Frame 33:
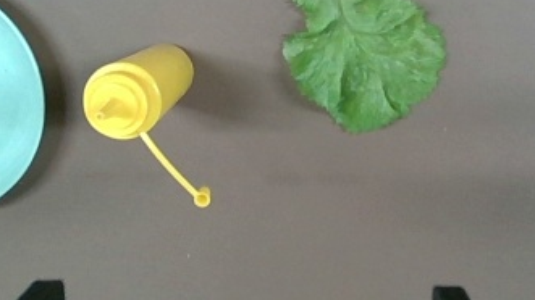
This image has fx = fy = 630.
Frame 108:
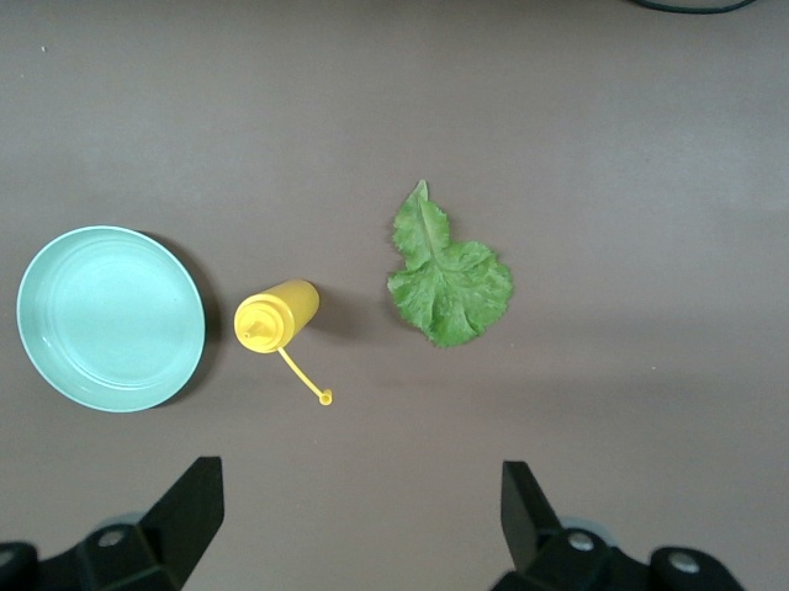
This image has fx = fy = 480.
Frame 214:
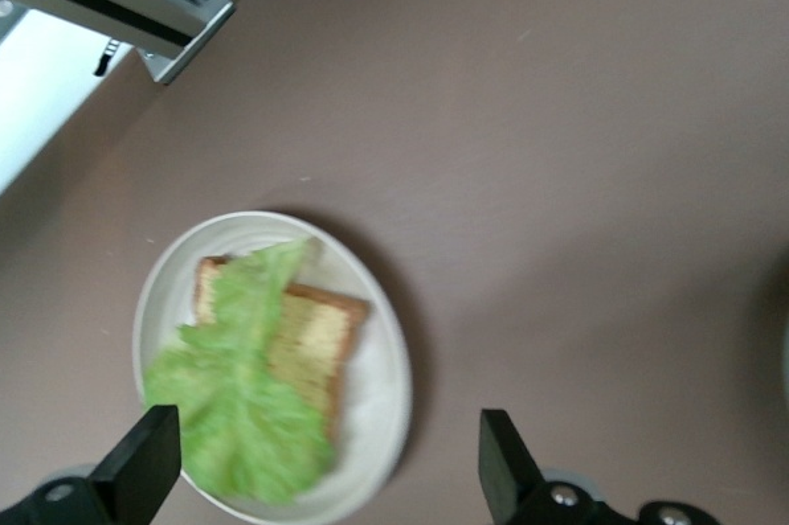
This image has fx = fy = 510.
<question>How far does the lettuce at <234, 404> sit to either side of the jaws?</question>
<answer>Close to 67 mm left.</answer>
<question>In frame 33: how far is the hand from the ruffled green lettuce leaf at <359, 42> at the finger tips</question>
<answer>Something like 350 mm.</answer>
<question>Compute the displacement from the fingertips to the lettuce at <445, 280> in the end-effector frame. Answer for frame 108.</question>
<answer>64 mm right, 39 mm up and 339 mm forward, gripper frame.</answer>
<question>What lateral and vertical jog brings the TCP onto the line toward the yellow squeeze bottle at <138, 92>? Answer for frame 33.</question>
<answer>79 mm left and 24 mm up, then it's aligned.</answer>
